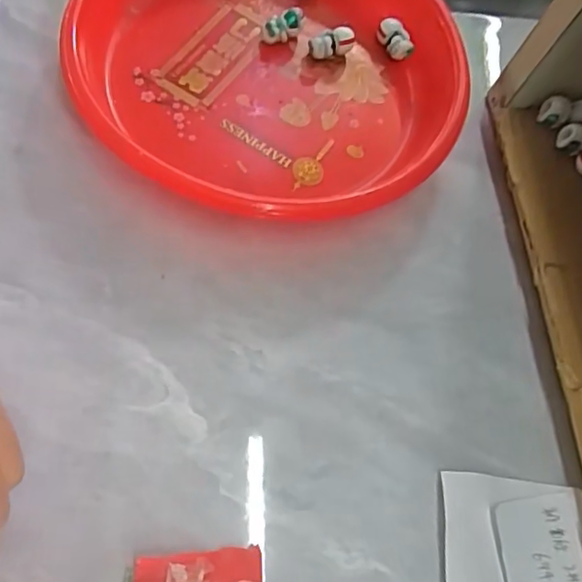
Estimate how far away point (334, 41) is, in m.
0.297
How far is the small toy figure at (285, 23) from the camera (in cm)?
30.2
